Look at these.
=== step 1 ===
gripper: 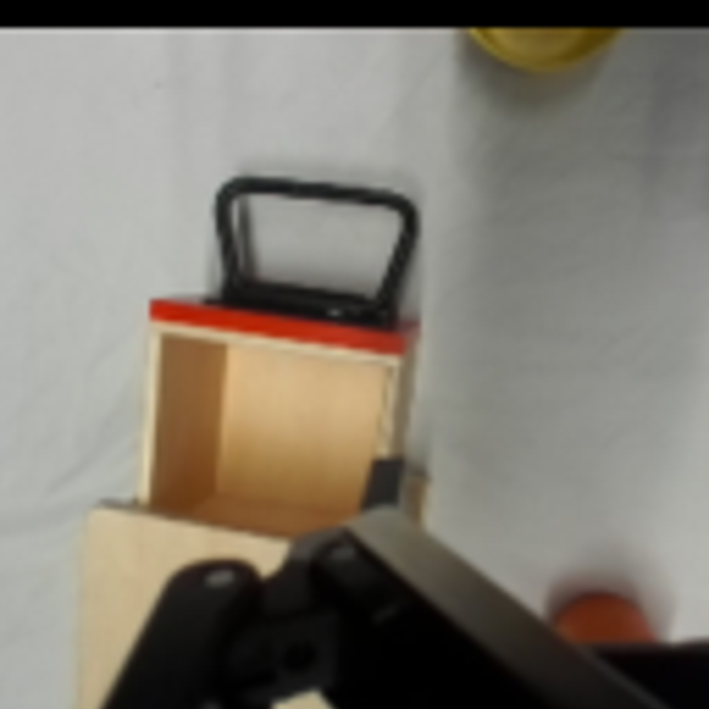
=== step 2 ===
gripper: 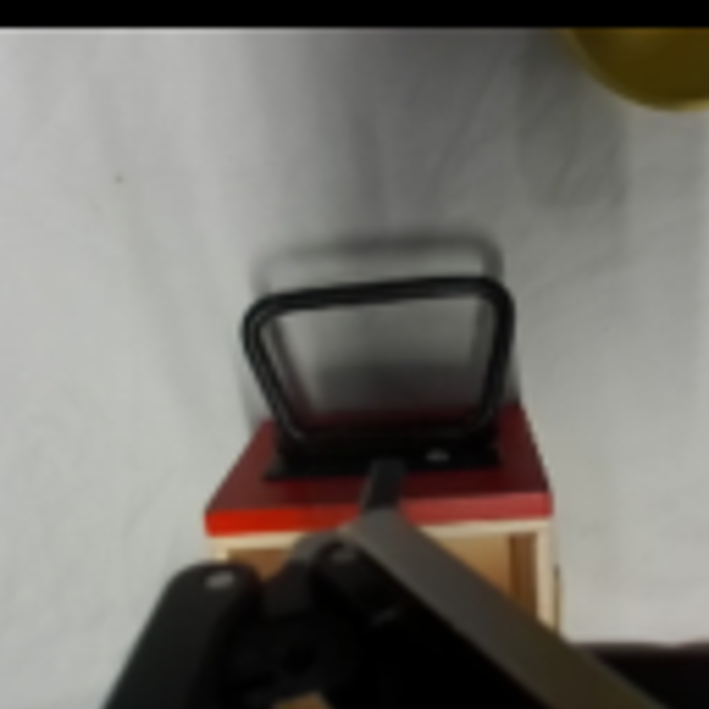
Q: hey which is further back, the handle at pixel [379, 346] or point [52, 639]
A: point [52, 639]
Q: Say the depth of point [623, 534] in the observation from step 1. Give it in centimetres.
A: 39.3 cm
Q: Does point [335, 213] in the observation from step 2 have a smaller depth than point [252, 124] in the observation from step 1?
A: yes
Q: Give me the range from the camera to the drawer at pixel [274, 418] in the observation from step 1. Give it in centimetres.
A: 41.4 cm
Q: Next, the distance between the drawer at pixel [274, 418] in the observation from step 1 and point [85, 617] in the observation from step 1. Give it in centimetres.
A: 14.1 cm
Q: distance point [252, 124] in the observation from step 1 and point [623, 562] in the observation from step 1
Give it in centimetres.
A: 33.9 cm
